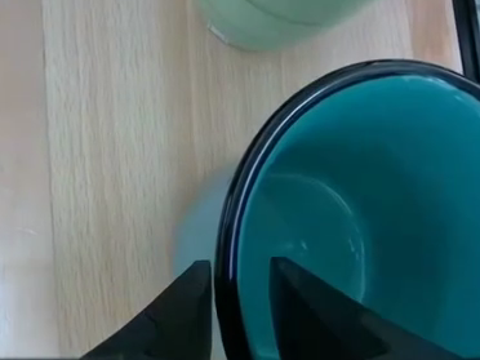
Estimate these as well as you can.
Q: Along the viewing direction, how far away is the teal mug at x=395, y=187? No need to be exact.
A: 16 cm
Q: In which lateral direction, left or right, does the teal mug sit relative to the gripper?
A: right
